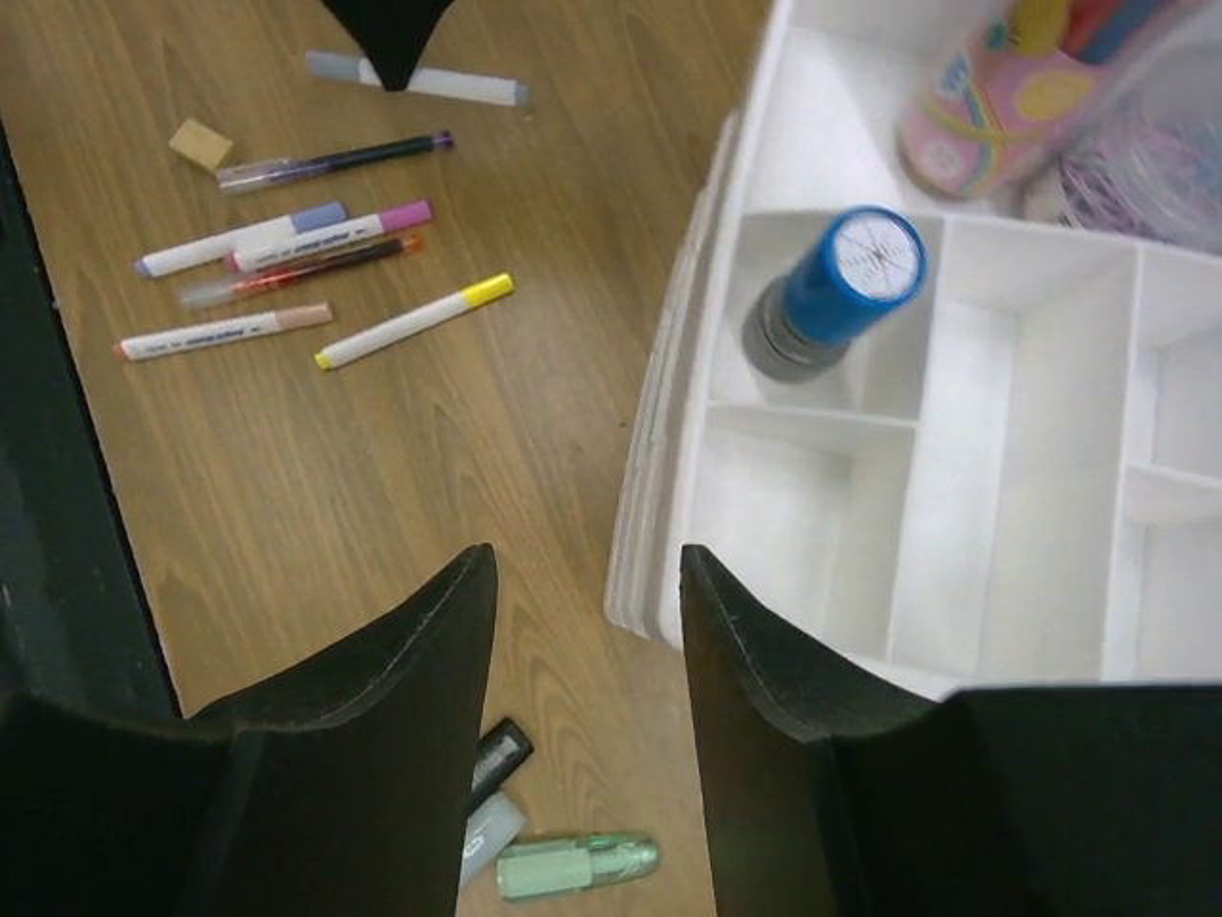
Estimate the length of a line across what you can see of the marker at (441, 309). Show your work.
Real span ≈ 12.2 cm
Edge pixels: (318, 362), (511, 280)
Span in pixels = sqrt((511 - 318)^2 + (362 - 280)^2) = 210 px
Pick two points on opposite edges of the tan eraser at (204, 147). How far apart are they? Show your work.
Real span ≈ 3.4 cm
Edge pixels: (176, 131), (224, 159)
Span in pixels = sqrt((224 - 176)^2 + (159 - 131)^2) = 56 px
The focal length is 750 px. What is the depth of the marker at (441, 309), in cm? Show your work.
Distance from the camera = focal length * real span / span in pixels = 750 * 12.2 / 210 = 43.6 cm
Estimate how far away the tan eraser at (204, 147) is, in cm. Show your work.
Distance from the camera = focal length * real span / span in pixels = 750 * 3.4 / 56 = 45.5 cm
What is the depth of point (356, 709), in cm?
7.3
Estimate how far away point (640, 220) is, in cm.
47.0
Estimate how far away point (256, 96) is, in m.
0.464
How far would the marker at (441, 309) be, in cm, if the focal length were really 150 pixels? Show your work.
Distance from the camera = focal length * real span / span in pixels = 150 * 12.2 / 210 = 8.7 cm
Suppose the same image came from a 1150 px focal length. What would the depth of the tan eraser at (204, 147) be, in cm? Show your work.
Distance from the camera = focal length * real span / span in pixels = 1150 * 3.4 / 56 = 69.8 cm
